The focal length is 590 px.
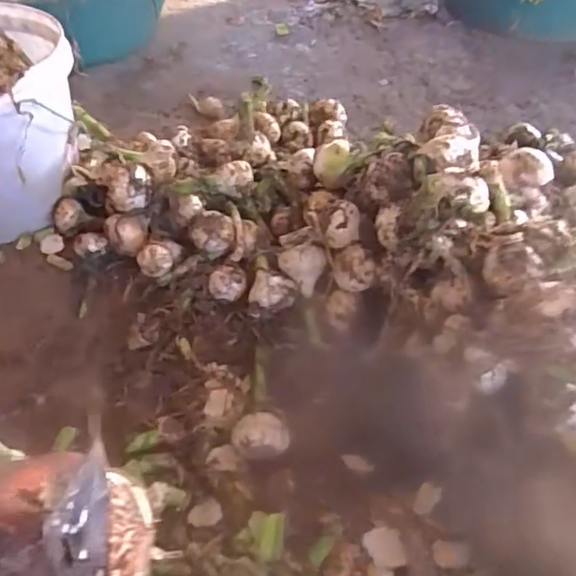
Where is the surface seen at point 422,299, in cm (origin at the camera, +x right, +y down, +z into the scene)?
(13.4, 0.9, 60.1)

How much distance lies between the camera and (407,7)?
1351mm

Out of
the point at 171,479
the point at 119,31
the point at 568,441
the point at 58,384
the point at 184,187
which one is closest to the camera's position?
the point at 568,441

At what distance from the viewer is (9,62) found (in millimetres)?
754

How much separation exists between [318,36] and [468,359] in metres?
0.962

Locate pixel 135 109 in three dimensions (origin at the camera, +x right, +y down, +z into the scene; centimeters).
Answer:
(-27.5, -32.0, 101.1)

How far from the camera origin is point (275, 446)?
1.905 feet

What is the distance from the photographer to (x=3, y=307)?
71.3 cm

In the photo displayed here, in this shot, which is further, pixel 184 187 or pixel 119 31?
pixel 119 31

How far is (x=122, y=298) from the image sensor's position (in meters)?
0.742

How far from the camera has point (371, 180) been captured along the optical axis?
632 millimetres

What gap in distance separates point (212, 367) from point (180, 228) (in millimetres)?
197

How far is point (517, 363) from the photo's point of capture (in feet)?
1.597

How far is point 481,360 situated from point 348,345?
198mm

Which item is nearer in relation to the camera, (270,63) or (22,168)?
(22,168)

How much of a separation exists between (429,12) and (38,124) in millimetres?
1015

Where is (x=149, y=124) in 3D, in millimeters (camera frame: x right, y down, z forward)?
(-244, -286, 991)

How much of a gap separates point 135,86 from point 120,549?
0.976 metres

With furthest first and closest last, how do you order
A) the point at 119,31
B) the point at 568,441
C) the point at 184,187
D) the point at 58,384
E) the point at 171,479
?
the point at 119,31
the point at 184,187
the point at 58,384
the point at 171,479
the point at 568,441

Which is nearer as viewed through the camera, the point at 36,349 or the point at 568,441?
the point at 568,441

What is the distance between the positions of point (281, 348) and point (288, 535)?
8.00 inches

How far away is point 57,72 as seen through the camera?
26.81 inches

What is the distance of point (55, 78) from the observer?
0.678 metres
